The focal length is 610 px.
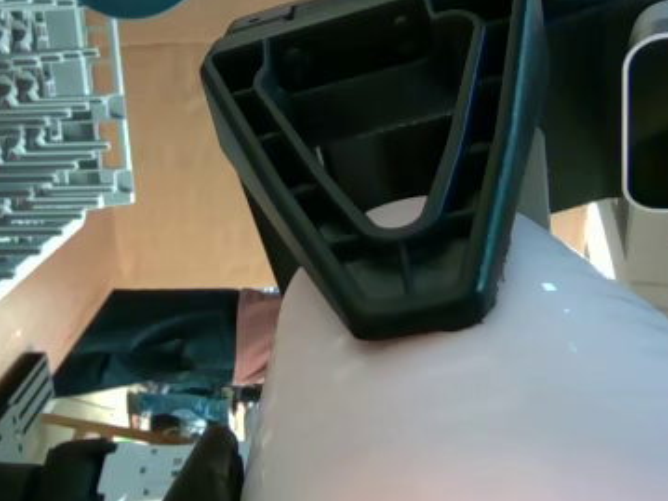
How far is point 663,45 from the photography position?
146 millimetres

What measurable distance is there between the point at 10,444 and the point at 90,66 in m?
0.44

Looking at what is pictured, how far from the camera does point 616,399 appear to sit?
0.175 feet

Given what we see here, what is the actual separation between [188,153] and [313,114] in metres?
0.85

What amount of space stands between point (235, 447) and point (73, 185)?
666 millimetres

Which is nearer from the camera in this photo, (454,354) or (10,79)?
(454,354)

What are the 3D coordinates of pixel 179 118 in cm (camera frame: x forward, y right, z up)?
(92.2, -24.3, 20.7)

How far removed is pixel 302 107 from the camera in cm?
12.9

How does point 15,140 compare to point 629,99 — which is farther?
point 15,140

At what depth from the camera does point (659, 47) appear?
0.15m

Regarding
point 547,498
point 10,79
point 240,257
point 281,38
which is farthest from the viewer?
point 240,257

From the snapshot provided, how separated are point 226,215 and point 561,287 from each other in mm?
928

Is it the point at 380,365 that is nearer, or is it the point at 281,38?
the point at 380,365

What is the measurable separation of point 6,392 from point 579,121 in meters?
0.62

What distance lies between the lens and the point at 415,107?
133 millimetres

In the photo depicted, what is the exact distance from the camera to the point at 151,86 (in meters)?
0.90

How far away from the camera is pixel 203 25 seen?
2.871 ft

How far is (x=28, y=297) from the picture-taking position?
0.67 m

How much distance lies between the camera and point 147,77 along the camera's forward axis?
900mm

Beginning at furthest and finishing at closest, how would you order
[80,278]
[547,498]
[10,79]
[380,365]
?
1. [80,278]
2. [10,79]
3. [380,365]
4. [547,498]

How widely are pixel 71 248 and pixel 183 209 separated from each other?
0.711ft

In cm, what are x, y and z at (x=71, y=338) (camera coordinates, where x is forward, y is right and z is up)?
(80.3, -36.6, -12.2)

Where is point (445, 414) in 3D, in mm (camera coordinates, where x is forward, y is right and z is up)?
(55, 10, -14)
